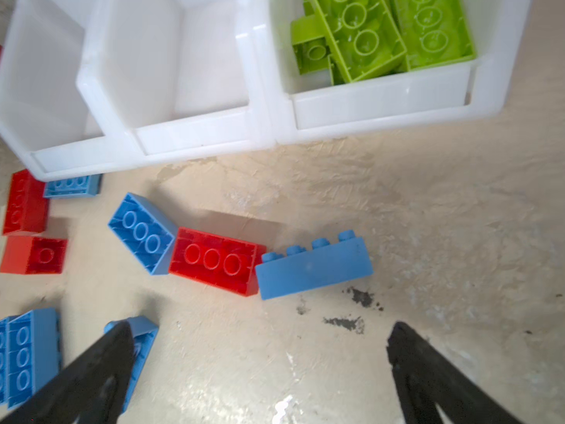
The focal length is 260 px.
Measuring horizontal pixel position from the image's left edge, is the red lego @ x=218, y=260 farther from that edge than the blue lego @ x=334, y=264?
no
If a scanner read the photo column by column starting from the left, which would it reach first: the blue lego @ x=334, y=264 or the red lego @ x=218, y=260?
the red lego
